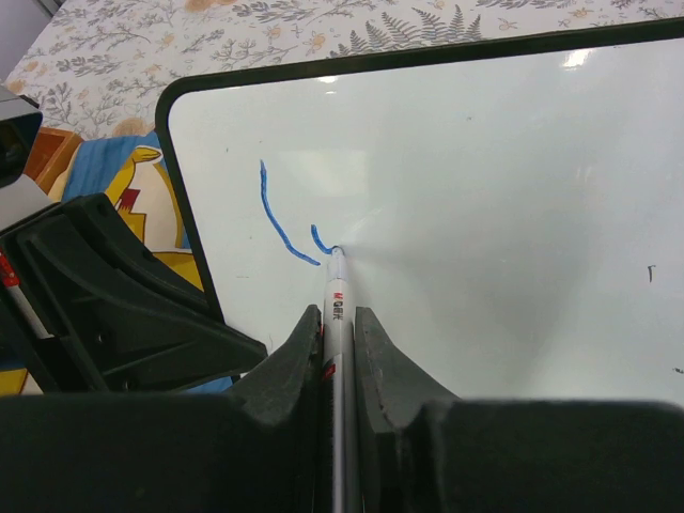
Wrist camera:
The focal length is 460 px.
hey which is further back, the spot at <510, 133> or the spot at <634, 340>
the spot at <634, 340>

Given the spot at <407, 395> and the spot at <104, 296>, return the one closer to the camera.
the spot at <407, 395>

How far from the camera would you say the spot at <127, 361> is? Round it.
approximately 23cm

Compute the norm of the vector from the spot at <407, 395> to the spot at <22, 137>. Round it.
approximately 21cm

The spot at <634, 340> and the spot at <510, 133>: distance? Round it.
approximately 10cm

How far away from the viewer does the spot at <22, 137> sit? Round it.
approximately 20cm

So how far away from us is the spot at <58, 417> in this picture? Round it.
approximately 3cm

